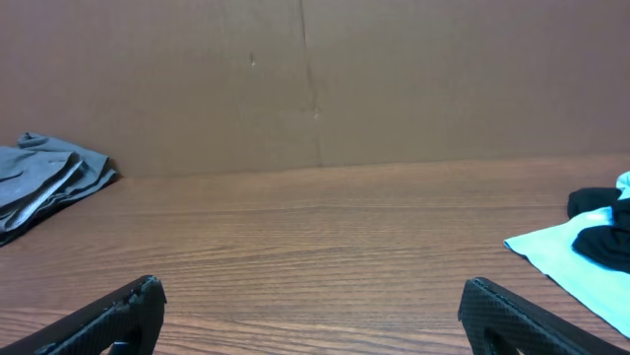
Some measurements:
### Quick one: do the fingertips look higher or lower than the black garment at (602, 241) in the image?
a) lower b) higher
a)

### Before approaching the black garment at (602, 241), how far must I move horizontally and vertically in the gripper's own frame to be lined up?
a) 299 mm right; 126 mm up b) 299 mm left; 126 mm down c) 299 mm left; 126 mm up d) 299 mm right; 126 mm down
d)

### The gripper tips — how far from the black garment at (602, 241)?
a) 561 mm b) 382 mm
b)

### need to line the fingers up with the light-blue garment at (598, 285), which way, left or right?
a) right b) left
a)

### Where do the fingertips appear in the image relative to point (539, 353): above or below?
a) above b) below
a)

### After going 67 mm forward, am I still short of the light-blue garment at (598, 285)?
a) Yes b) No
a)

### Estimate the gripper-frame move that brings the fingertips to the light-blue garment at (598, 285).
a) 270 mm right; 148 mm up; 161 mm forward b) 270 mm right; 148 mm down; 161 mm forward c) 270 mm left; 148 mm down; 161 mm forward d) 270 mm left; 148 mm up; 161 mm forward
b)

